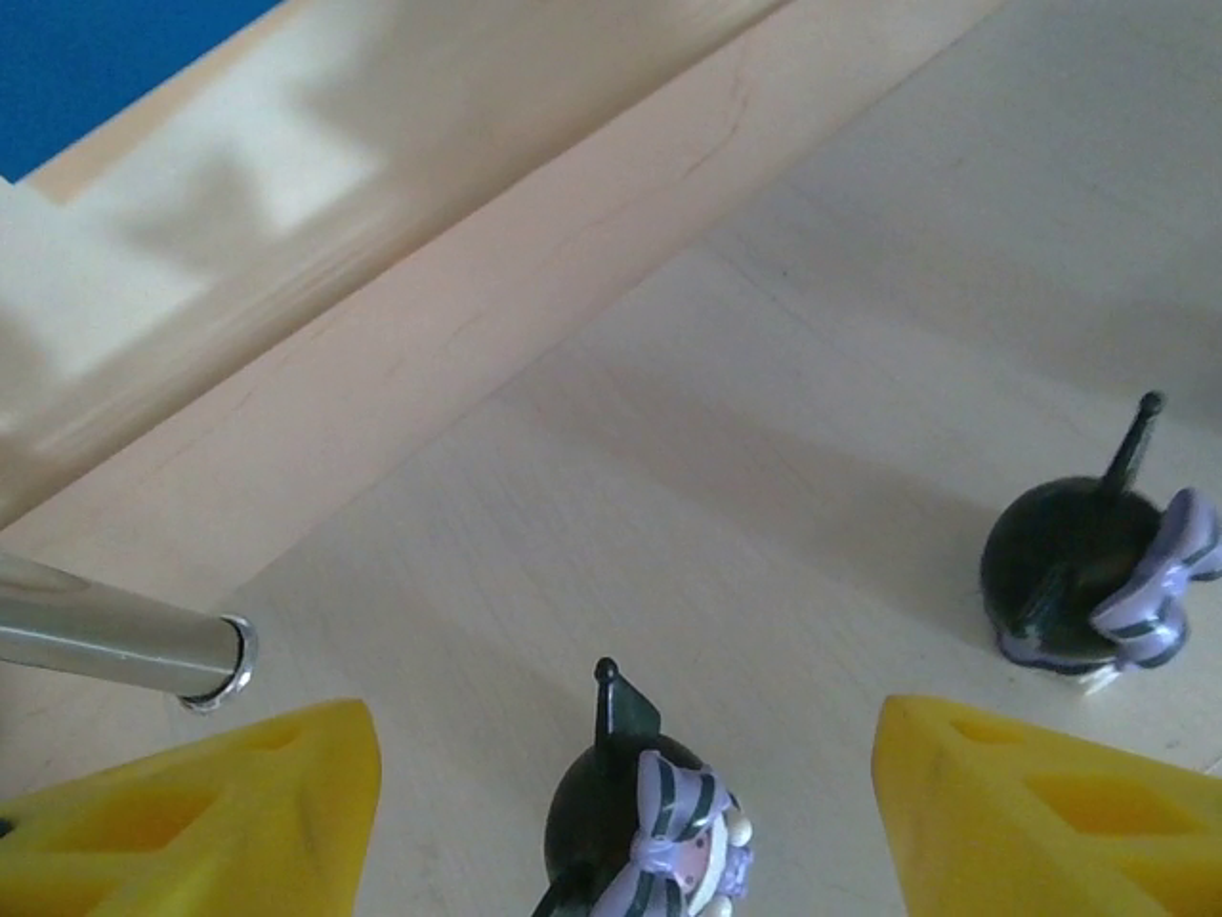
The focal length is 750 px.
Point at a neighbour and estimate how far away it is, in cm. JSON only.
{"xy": [1098, 575], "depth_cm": 12.9}
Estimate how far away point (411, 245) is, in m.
0.41
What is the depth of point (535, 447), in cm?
24.0
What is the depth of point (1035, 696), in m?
0.17
